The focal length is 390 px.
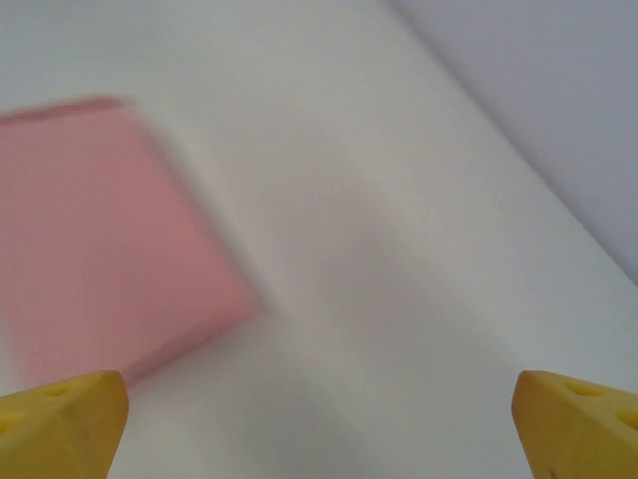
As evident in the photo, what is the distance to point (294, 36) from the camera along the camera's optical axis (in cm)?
38.0

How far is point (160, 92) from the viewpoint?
0.285 m

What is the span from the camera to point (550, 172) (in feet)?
1.564

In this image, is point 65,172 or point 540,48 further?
point 540,48

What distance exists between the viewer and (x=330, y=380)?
9.77 inches

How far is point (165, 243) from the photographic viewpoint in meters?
0.240

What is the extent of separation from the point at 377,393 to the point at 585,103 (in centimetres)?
38.6

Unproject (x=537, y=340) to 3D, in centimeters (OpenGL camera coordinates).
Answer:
(19.3, -9.0, -34.4)

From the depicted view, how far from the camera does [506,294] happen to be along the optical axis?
0.352m

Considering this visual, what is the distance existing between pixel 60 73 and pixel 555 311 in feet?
1.489

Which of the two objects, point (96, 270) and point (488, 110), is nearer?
point (96, 270)

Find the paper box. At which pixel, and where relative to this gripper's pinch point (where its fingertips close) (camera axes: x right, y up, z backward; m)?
(104, 235), offset (-0.128, 0.038, -0.133)

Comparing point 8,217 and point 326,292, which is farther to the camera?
point 326,292

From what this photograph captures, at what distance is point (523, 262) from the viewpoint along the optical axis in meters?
0.383

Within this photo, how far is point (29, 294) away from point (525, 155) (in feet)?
1.693

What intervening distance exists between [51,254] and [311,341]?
159 millimetres

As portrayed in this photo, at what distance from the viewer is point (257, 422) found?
219mm

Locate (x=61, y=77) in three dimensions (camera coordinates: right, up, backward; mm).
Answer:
(-173, 108, -257)
